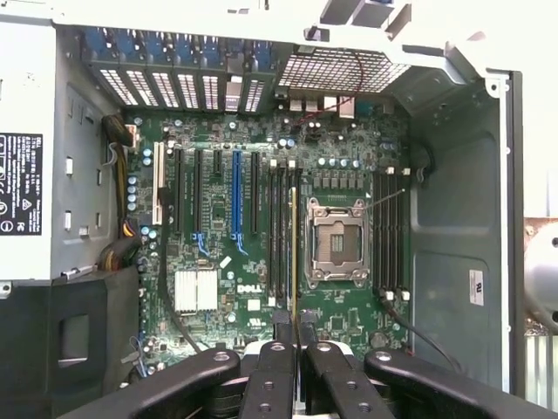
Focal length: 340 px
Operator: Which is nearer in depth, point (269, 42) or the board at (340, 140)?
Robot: Point (269, 42).
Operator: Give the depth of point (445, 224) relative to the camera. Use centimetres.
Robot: 35.2 centimetres.
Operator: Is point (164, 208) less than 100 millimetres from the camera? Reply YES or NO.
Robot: NO.
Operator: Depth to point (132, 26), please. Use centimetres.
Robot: 22.2 centimetres.
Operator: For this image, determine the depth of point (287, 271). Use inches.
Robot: 15.2 inches.
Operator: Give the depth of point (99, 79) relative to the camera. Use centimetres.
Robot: 29.2 centimetres.
